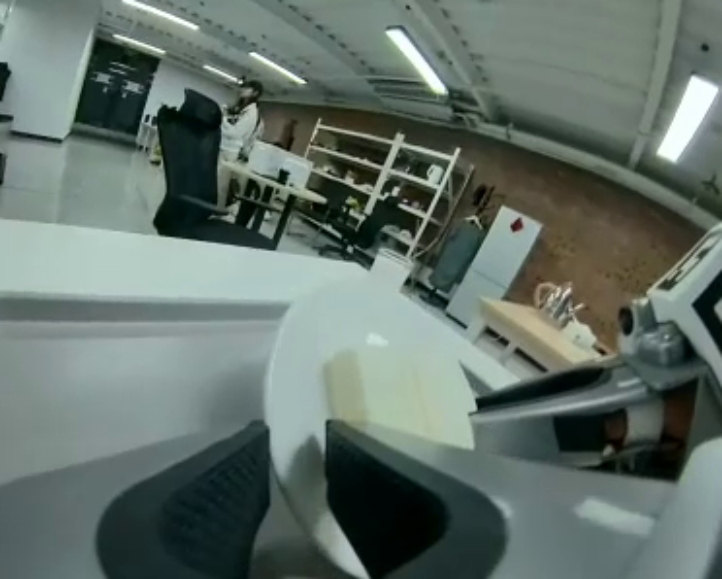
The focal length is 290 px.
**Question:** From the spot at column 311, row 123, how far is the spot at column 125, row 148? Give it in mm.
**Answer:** About 3599 millimeters.

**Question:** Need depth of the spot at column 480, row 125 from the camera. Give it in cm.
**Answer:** Close to 341.1 centimeters.

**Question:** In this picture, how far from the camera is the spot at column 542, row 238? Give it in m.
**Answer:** Estimated at 3.389 meters.

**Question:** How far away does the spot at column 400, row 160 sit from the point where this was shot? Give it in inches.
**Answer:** Maybe 154.5 inches.

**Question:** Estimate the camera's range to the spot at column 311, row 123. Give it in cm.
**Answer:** About 474.5 centimeters.

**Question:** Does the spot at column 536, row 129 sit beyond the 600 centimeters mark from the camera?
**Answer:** no

